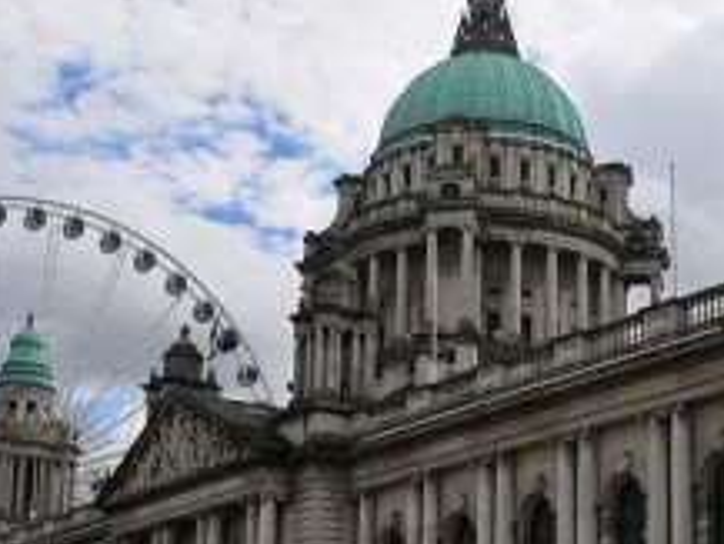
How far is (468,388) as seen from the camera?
63993 millimetres

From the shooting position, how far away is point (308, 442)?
69.3 metres

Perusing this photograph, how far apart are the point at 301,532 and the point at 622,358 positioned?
1868cm

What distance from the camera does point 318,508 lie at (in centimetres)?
6889

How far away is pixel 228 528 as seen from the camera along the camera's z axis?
74118mm

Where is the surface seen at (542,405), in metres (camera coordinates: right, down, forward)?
(6.08, 4.53, 59.07)

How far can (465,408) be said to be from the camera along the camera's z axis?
62.6 meters

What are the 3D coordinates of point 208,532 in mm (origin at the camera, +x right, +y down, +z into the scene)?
(-6283, 10802, 74098)

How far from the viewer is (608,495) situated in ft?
184

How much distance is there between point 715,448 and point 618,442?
206 inches

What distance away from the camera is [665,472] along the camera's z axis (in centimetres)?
5326

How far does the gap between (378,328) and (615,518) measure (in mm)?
24371

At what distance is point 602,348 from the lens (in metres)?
57.9

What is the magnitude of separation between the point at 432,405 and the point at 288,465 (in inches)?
300

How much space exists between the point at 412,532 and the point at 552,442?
8728mm

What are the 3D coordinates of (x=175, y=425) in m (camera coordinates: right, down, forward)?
(-8.14, 6.78, 79.02)

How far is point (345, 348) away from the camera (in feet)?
240
